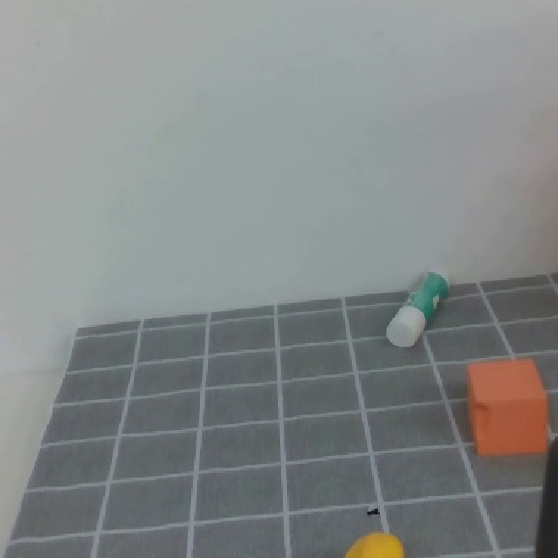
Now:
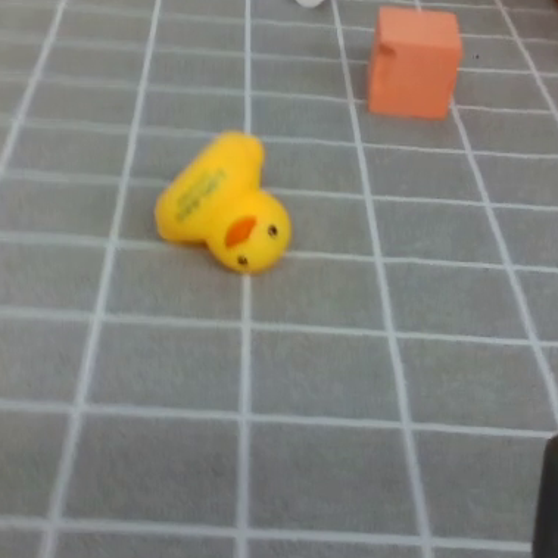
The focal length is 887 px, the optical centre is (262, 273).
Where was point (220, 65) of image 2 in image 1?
[342, 427]
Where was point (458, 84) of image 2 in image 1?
[551, 410]
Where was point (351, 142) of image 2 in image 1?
[469, 492]
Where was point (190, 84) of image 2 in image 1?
[322, 454]
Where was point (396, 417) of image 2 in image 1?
out of view
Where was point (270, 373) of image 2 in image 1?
out of view
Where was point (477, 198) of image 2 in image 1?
out of view
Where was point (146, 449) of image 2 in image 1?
out of view
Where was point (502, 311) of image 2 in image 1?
out of view
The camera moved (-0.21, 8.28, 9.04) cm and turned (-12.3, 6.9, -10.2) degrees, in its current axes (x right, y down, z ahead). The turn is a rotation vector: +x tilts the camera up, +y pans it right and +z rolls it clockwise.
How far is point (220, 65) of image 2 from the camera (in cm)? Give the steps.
In image 1: (342, 427)
Lens distortion: small
Without the rotation = (342, 427) rotated by (12.3, -6.9, 10.2) degrees = (223, 238)
Shift in y = 238 - 65 = 173 px
Pixels from centre = 238 - 273 = -35 px
Depth = (focal length × move down - pixels from centre × move ahead) / shift = (887 × 8.28 - (-35) × 9.04) / 173 = (7344.36 - (-316.4)) / 173 = 7660.76 / 173 = 44.3 cm
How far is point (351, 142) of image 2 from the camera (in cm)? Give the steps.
In image 1: (469, 492)
Lens distortion: small
Without the rotation = (469, 492) rotated by (12.3, -6.9, 10.2) degrees = (331, 318)
Shift in y = 318 - 142 = 176 px
Pixels from centre = 318 - 273 = 45 px
Depth = (focal length × move down - pixels from centre × move ahead) / shift = (887 × 8.28 - 45 × 9.04) / 176 = (7344.36 - 406.8) / 176 = 6937.56 / 176 = 39.4 cm
